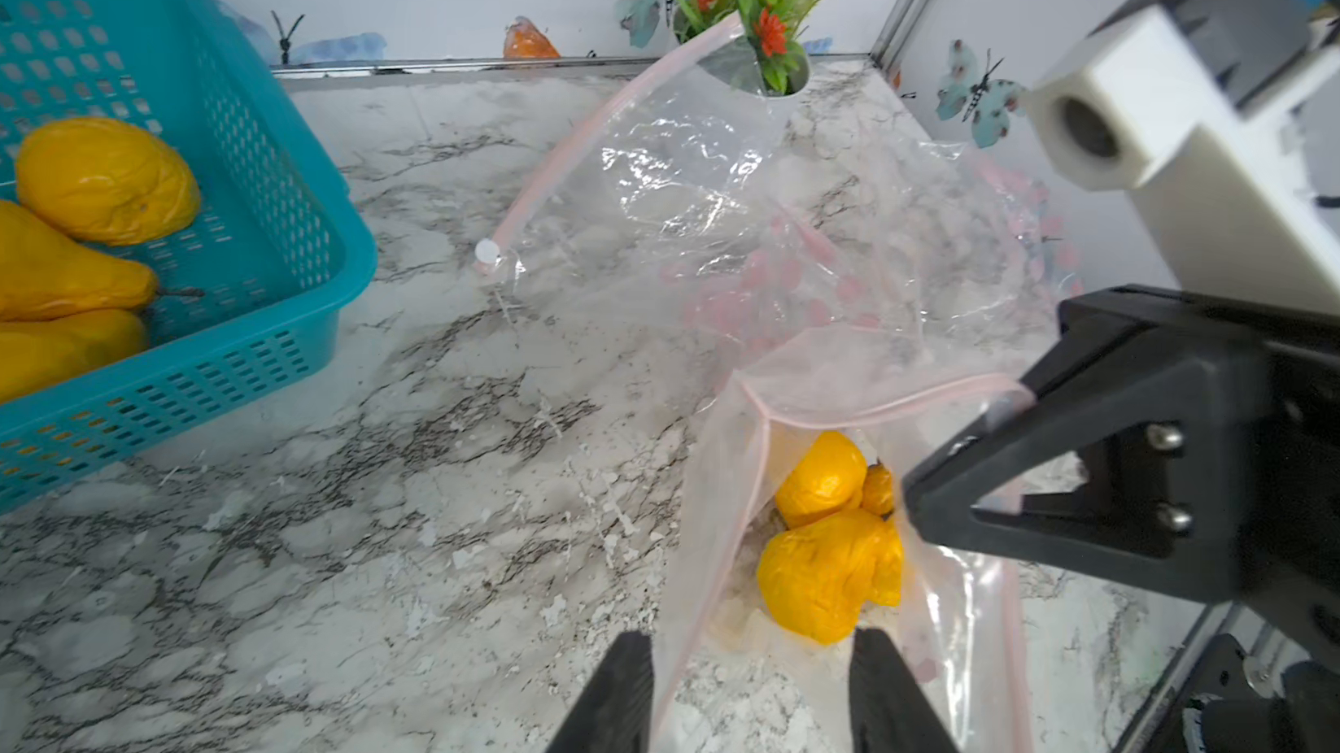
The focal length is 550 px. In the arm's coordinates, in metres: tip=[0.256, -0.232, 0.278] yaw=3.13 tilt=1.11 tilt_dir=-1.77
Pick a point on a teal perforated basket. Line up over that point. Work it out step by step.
Teal perforated basket: at (290, 183)
Where the gripper would land: (573, 721)
Error right in the picture ≈ -0.200 m
Error up in the picture ≈ 0.228 m
Picture right, in the arm's axes = (cos(yaw), sin(yaw)) = (cos(3.13), sin(3.13)) = (-1.000, 0.012)
Picture up, in the arm's axes = (-sin(yaw), cos(yaw)) = (-0.012, -1.000)
Move = error right * picture right + error up * picture up = -0.200 * (-1.000, 0.012) + 0.228 * (-0.012, -1.000) = (0.197, -0.230) m
New position = tip + move = (0.256, -0.232) + (0.197, -0.230) = (0.453, -0.462) m
Length of the move = sqrt(0.197^2 + (-0.230)^2) = 0.303 m
Lined up already (within 0.02 m)? 0.303 >= 0.02, so no
